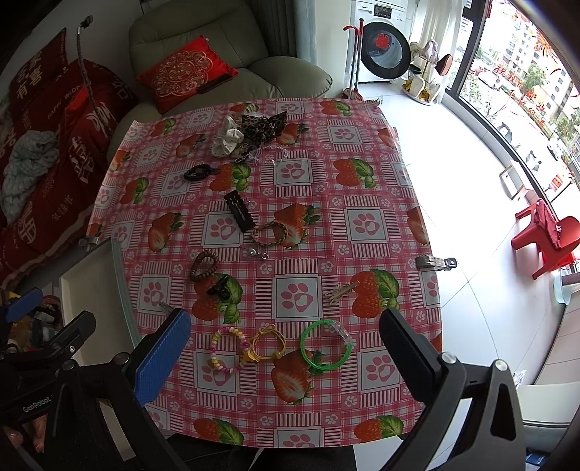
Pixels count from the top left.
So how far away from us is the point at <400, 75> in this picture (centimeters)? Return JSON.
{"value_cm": 107.8}
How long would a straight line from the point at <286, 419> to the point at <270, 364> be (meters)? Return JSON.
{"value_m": 0.095}
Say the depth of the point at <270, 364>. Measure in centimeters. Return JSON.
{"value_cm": 29.6}
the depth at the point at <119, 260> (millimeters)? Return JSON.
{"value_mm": 357}
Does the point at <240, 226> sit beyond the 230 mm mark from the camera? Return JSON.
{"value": true}
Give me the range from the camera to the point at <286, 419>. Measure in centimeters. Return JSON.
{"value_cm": 26.0}
